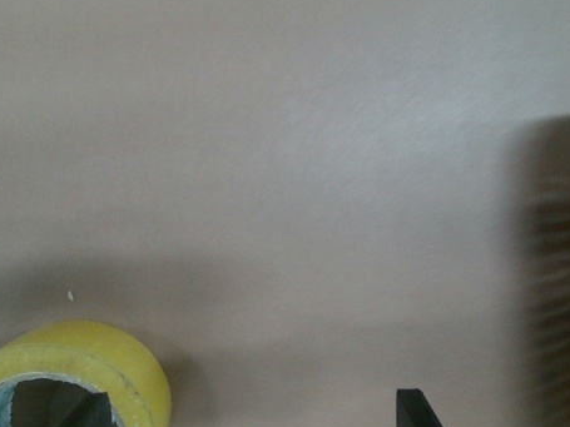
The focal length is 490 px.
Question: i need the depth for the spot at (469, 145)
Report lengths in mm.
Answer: 286 mm

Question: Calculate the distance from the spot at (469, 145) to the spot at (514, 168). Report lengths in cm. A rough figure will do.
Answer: 3 cm

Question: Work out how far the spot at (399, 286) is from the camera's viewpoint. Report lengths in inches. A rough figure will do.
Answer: 11 in

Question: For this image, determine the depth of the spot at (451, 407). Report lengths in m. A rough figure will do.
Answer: 0.29 m

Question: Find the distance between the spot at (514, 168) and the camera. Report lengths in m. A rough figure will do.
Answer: 0.29 m

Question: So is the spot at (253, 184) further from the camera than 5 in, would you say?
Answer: yes

